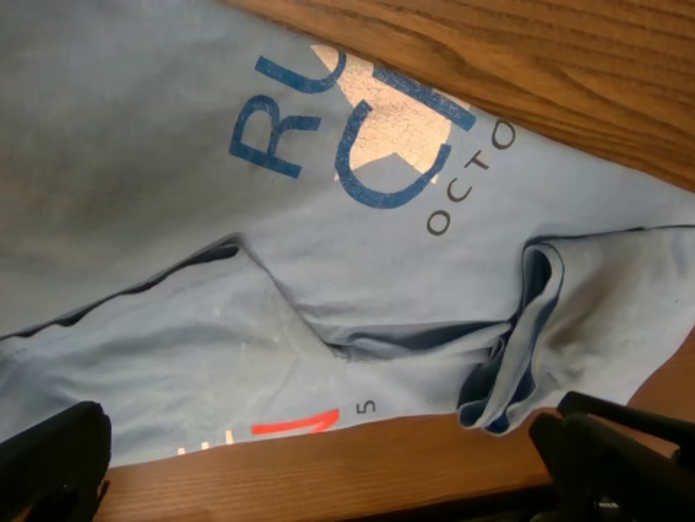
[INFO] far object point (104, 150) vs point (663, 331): point (663, 331)
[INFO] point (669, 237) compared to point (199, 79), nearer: point (199, 79)
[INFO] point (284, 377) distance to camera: 27.6 centimeters
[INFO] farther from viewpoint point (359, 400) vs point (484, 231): point (359, 400)
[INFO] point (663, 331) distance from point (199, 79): 35.7 centimeters
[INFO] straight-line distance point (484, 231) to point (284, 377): 14.2 centimeters
